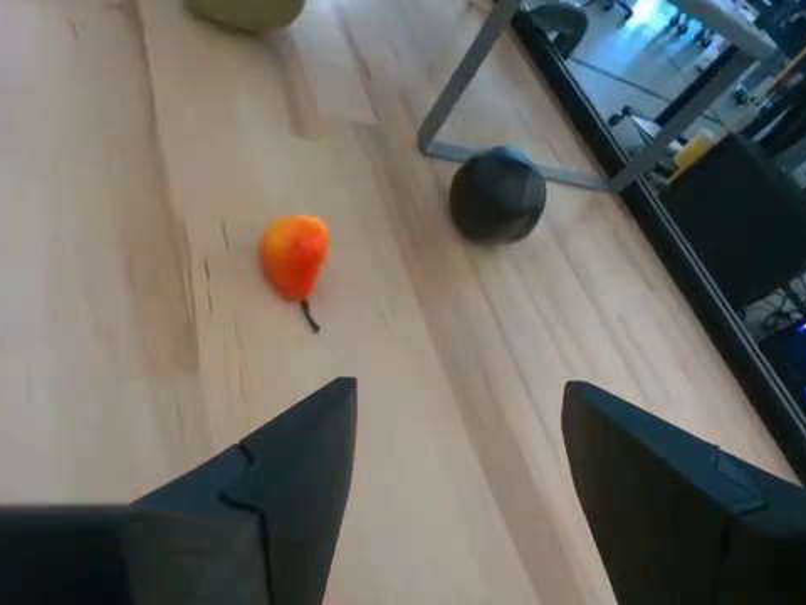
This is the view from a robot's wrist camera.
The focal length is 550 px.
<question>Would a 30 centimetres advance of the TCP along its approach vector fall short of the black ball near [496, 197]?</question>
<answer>no</answer>
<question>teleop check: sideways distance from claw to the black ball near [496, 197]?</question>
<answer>right: 1.3 inches</answer>
